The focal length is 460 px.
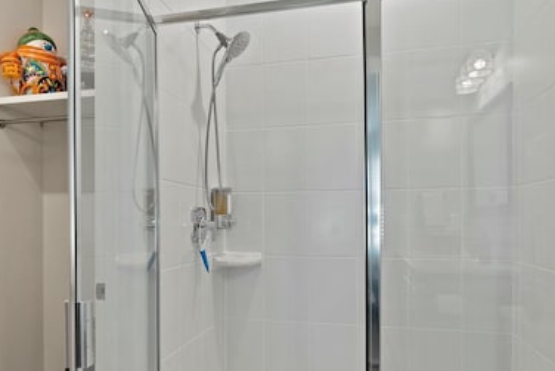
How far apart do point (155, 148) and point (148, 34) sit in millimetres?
333

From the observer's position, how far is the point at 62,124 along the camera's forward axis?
2.62 metres

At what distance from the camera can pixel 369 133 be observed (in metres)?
1.44

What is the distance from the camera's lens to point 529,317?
157 centimetres

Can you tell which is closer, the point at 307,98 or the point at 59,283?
the point at 307,98

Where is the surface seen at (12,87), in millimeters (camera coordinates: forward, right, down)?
(2331, -1305, -472)

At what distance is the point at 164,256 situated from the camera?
1494 mm

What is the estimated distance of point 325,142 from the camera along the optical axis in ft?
6.63

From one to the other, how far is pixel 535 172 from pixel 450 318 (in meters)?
0.58

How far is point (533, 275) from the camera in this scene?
61.4 inches

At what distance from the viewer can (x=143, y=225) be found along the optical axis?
4.17ft

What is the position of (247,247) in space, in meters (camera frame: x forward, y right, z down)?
(2.06, -0.14, 0.28)

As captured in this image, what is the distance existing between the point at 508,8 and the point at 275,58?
910 mm

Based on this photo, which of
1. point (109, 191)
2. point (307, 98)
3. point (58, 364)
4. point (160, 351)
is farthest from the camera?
point (58, 364)

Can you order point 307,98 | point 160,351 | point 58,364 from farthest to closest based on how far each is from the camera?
point 58,364 > point 307,98 > point 160,351

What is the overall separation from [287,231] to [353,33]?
0.89 meters

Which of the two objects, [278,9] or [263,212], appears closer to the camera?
[278,9]

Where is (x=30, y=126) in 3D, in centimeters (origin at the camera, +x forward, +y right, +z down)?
(253, -133, -31)

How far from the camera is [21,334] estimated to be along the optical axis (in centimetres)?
237

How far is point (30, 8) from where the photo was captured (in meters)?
2.61

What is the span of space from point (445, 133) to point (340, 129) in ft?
1.52

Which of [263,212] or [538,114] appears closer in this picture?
[538,114]

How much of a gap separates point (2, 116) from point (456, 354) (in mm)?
2341
